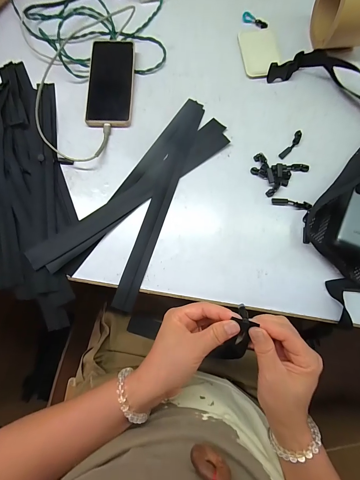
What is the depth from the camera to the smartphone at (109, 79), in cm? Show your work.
Opposite edges: (117, 41), (112, 127)
True span parallel to the image plane ≈ 15.1 cm
Span in pixels = √((117 − 112)² + (127 − 41)²) = 86 px
Focal length ≈ 240 px
Depth = focal length × true span ÷ span in pixels = 240 × 15.1 ÷ 86 = 42.1 cm
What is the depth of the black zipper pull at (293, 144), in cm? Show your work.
Opposite edges: (301, 132), (280, 159)
True span parallel to the image plane ≈ 5.6 cm
Span in pixels = √((301 − 280)² + (159 − 132)²) = 34 px
Depth = focal length × true span ÷ span in pixels = 240 × 5.6 ÷ 34 = 39.5 cm
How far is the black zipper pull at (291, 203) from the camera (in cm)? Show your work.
Opposite edges: (271, 201), (311, 207)
True span parallel to the image plane ≈ 6.3 cm
Span in pixels = √((311 − 271)² + (207 − 201)²) = 40 px
Depth = focal length × true span ÷ span in pixels = 240 × 6.3 ÷ 40 = 37.8 cm
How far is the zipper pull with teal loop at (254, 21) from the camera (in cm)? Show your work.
Opposite edges: (242, 16), (268, 24)
True span parallel to the image plane ≈ 5.2 cm
Span in pixels = √((268 − 242)² + (24 − 16)²) = 27 px
Depth = focal length × true span ÷ span in pixels = 240 × 5.2 ÷ 27 = 46.2 cm
